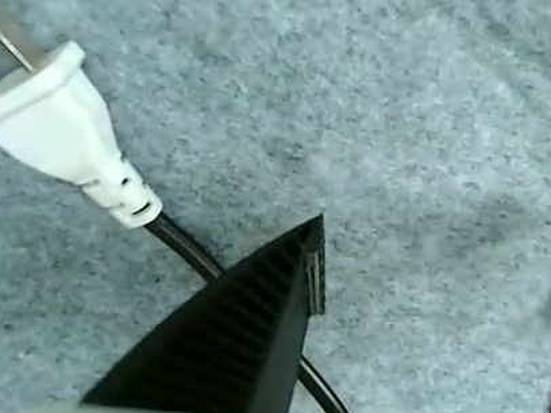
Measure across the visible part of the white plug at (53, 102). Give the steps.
Physical size ≈ 2.4 cm
Edges: (20, 161), (83, 50)
Apparent size = sqrt((83 - 20)^2 + (161 - 50)^2) = 128 px
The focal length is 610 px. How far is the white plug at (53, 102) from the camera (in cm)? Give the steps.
Distance from the camera = focal length * physical size / apparent size = 610 * 2.4 / 128 = 11.4 cm
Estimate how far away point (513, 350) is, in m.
0.16
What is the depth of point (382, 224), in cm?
13.7
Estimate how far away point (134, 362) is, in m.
0.09
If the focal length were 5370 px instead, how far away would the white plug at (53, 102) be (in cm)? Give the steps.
Distance from the camera = focal length * physical size / apparent size = 5370 * 2.4 / 128 = 100.7 cm
